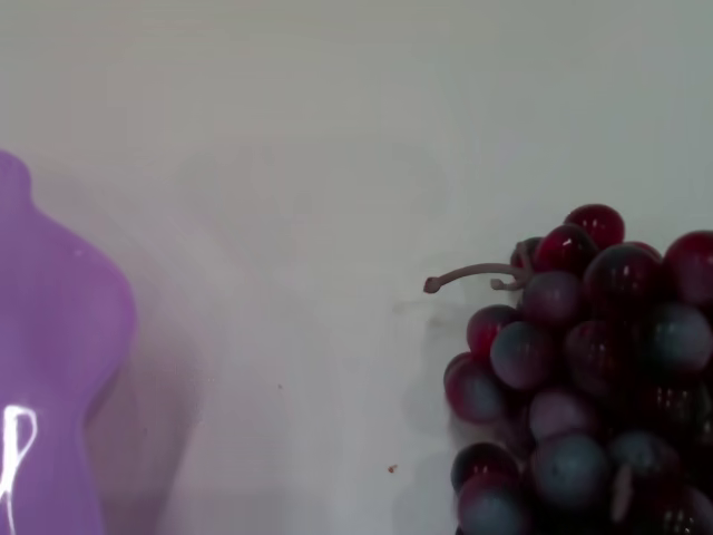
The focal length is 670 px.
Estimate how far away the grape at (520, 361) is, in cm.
19.1
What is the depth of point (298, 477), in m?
0.23
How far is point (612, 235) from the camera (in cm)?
21.2
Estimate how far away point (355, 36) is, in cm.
35.2
